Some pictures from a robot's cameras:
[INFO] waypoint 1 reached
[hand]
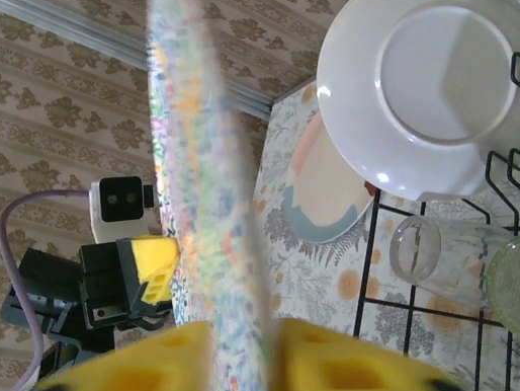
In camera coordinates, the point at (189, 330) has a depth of 84 mm.
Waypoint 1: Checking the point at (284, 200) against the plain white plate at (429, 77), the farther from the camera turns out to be the point at (284, 200).
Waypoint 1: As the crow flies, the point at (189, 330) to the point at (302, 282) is 560 mm.
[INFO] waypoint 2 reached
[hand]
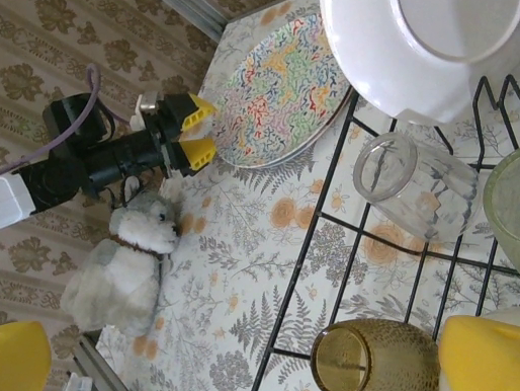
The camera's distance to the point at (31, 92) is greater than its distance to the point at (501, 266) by 368 mm.
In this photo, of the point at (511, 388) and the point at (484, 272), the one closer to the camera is the point at (511, 388).
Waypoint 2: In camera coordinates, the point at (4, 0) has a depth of 639 mm.
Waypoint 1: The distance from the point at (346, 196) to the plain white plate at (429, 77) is 269 mm.
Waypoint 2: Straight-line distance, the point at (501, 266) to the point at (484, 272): 13 mm.
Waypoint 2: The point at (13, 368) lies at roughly 79 mm from the camera.
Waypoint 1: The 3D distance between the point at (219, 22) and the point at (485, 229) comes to 594 mm.
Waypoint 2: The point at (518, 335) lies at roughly 82 mm from the camera.
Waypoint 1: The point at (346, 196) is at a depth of 568 mm.
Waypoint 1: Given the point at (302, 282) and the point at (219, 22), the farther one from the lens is the point at (219, 22).
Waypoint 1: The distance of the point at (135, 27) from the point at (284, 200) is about 470 mm.
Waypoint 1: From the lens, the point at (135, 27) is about 789 mm away.
